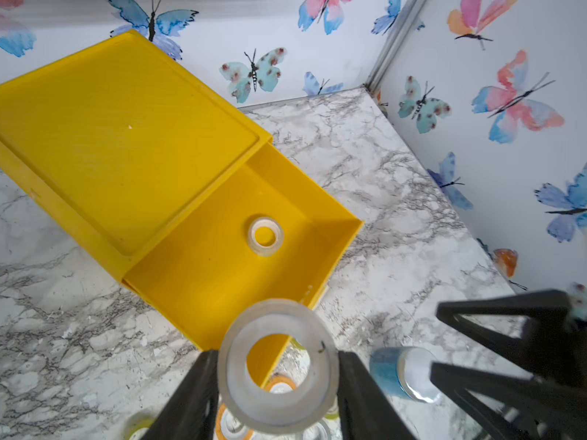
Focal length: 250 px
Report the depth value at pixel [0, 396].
10.6 in
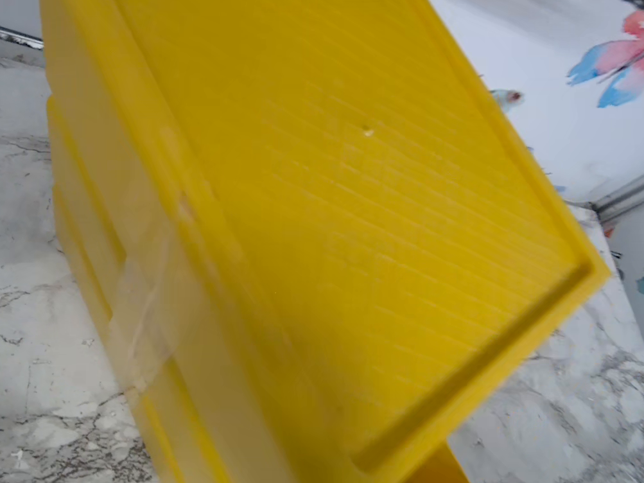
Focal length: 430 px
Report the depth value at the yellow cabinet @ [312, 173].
6.0 in
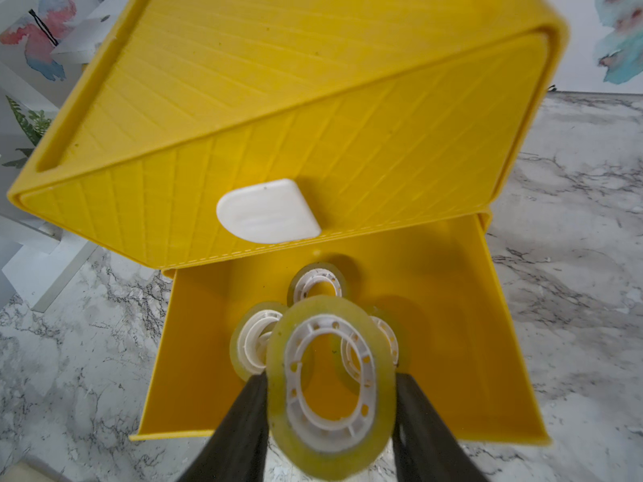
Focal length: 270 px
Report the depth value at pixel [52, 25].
18.0 in
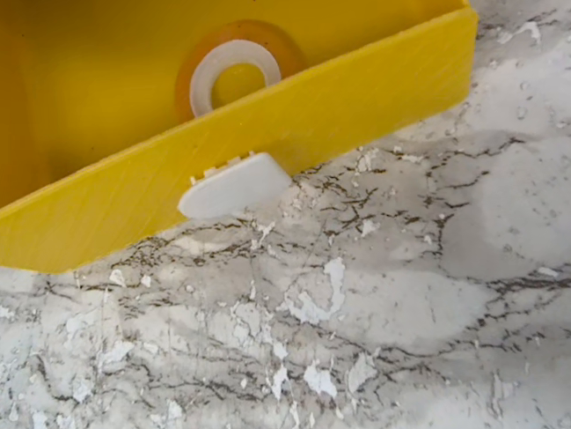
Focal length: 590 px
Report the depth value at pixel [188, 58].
9.6 in
